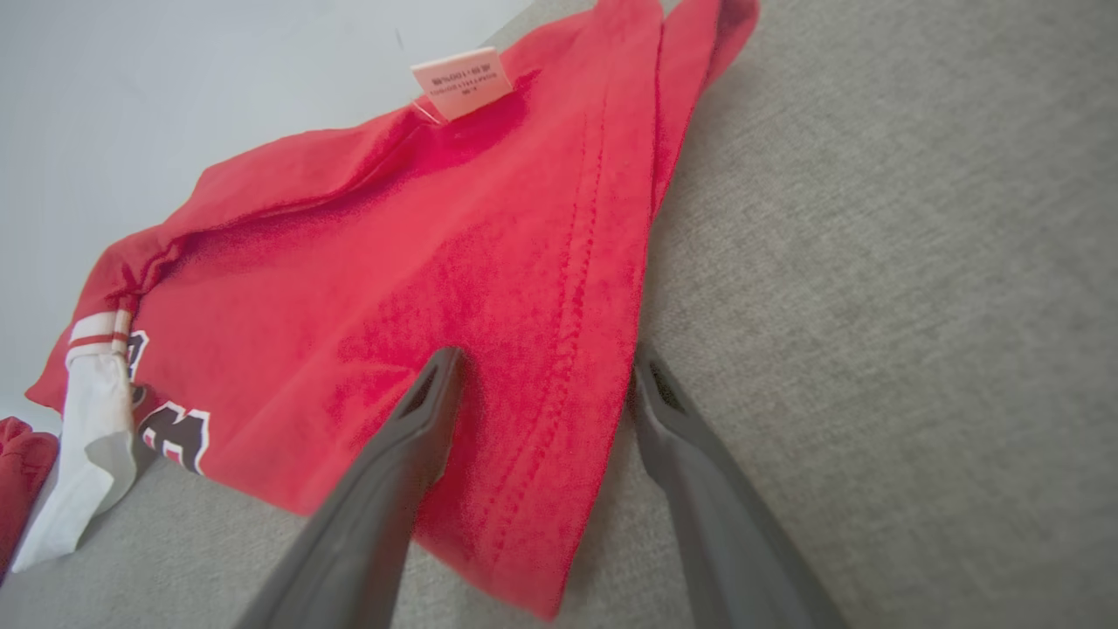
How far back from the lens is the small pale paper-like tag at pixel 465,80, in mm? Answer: 129
